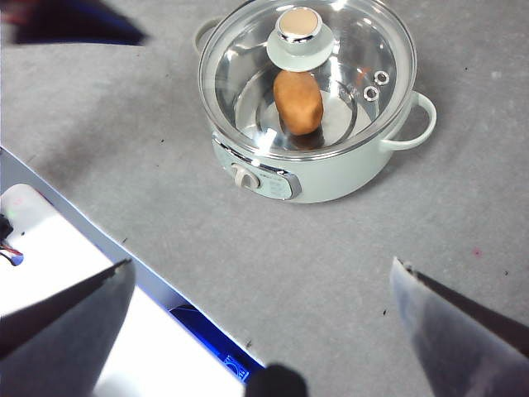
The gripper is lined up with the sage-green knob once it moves 27 mm to the right and 89 mm up.
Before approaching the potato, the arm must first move 32 mm to the right and 19 mm up.
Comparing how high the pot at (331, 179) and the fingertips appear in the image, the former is higher.
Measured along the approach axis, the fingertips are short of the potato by 331 mm.
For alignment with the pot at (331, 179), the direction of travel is right.
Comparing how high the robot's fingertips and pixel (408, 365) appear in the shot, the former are higher.
